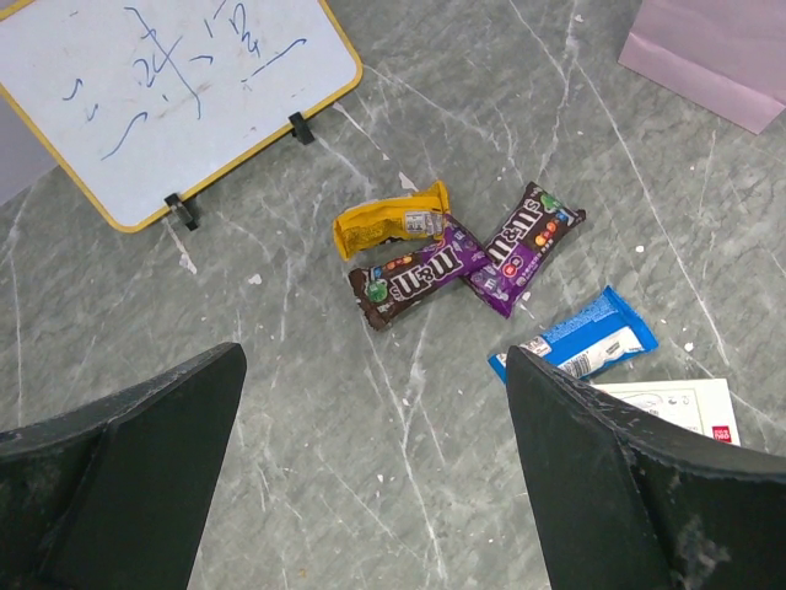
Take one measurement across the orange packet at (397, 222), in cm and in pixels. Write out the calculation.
True size ≈ 10.9 cm
Edges: (336, 241), (449, 206)
Size in the image = √((449 - 336)² + (241 - 206)²) = 118 px
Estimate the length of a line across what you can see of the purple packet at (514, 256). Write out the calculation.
True size ≈ 11.0 cm
Edges: (482, 298), (557, 201)
Size in the image = √((557 - 482)² + (298 - 201)²) = 123 px
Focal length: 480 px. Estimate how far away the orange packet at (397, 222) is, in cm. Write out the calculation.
Depth = focal length · true size / size in the image = 480 · 10.9 / 118 = 44.3 cm
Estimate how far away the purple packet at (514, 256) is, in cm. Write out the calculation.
Depth = focal length · true size / size in the image = 480 · 11.0 / 123 = 42.9 cm
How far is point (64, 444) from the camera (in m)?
0.073
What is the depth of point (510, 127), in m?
0.485
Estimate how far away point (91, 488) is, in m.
0.076
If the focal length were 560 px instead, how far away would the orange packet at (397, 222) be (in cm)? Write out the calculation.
Depth = focal length · true size / size in the image = 560 · 10.9 / 118 = 51.7 cm
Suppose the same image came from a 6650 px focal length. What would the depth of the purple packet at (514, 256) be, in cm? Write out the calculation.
Depth = focal length · true size / size in the image = 6650 · 11.0 / 123 = 594.7 cm
